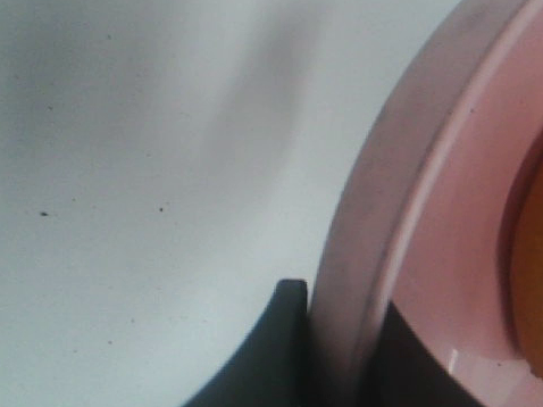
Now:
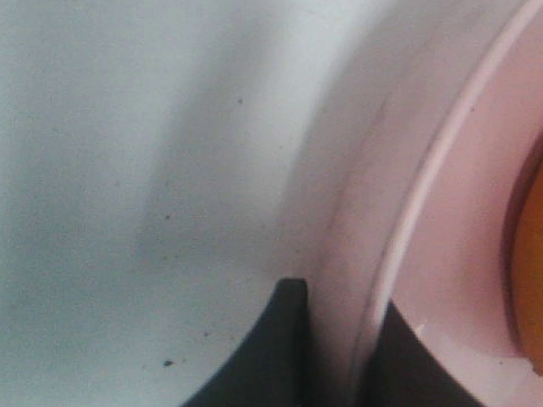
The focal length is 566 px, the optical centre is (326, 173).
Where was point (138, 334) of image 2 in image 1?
[33, 188]
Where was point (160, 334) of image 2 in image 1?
[49, 192]
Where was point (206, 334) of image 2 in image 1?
[82, 200]
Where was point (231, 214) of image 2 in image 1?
[107, 120]
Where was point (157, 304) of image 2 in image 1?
[49, 170]
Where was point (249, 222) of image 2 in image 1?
[119, 128]
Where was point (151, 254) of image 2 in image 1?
[48, 135]
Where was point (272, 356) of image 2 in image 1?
on the gripper
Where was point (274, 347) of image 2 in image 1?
on the gripper
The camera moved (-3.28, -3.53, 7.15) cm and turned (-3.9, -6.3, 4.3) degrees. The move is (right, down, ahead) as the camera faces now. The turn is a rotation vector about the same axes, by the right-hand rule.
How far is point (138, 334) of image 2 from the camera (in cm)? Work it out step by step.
Same point in image 1: (33, 188)
Lens distortion: small
With the camera's turn undone = (33, 188) rotated by (3.9, 6.3, -4.3) degrees = (109, 168)
Shift in y = 168 − 334 = -166 px
Pixels from centre = 168 − 173 = -5 px
Depth = (focal length × move down − pixels from centre × move ahead) / shift = (566 × (-3.53) − (-5) × 7.15) / (-166) = (-1997.98 − (-35.75)) / (-166) = -1962.23 / (-166) = 11.8 cm
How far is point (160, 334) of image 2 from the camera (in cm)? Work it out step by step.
Same point in image 1: (49, 192)
Lens distortion: small
With the camera's turn undone = (49, 192) rotated by (3.9, 6.3, -4.3) degrees = (123, 171)
Shift in y = 171 − 334 = -163 px
Pixels from centre = 171 − 173 = -2 px
Depth = (focal length × move down − pixels from centre × move ahead) / shift = (566 × (-3.53) − (-2) × 7.15) / (-163) = (-1997.98 − (-14.3)) / (-163) = -1983.68 / (-163) = 12.2 cm
